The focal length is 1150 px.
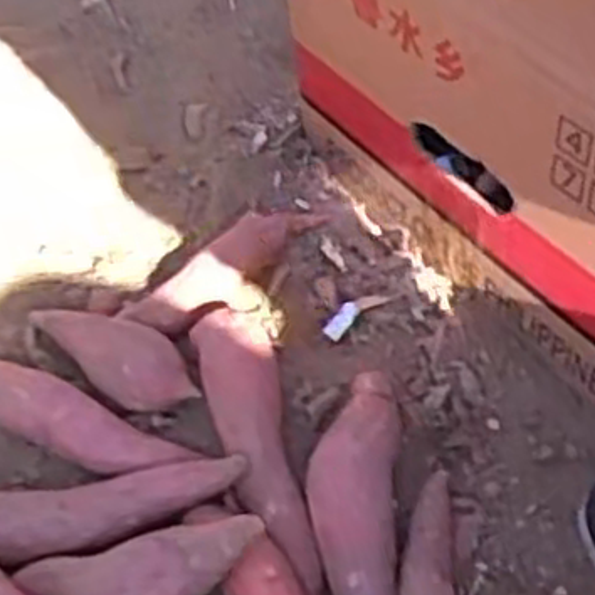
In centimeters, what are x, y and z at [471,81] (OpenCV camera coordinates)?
(8.0, -9.9, 52.1)

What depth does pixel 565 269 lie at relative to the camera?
547 millimetres

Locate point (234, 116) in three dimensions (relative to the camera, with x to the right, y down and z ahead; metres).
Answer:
(-0.040, -0.116, 0.733)

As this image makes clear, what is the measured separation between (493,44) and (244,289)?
0.215m

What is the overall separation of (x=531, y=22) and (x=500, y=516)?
0.787 ft

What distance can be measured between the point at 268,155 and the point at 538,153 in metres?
0.230

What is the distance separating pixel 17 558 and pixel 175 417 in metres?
0.106

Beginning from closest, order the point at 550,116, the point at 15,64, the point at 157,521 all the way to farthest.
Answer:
the point at 550,116, the point at 157,521, the point at 15,64

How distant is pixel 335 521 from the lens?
525mm

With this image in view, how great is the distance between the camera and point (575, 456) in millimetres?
579

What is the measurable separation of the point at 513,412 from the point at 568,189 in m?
0.132

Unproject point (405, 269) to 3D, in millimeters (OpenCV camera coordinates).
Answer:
(61, -16, 647)

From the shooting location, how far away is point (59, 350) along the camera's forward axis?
0.607 meters

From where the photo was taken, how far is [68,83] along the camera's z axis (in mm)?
721

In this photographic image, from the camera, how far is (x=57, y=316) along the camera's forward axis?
24.15 inches

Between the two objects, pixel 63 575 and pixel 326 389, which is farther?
pixel 326 389

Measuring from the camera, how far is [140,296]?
643mm

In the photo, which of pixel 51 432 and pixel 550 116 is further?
pixel 51 432

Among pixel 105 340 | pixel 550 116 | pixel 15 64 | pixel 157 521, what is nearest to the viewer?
pixel 550 116

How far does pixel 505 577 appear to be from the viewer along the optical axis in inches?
21.63

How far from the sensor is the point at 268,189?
0.684 meters

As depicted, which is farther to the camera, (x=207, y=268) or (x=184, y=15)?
(x=184, y=15)

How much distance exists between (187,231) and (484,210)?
18.5 centimetres
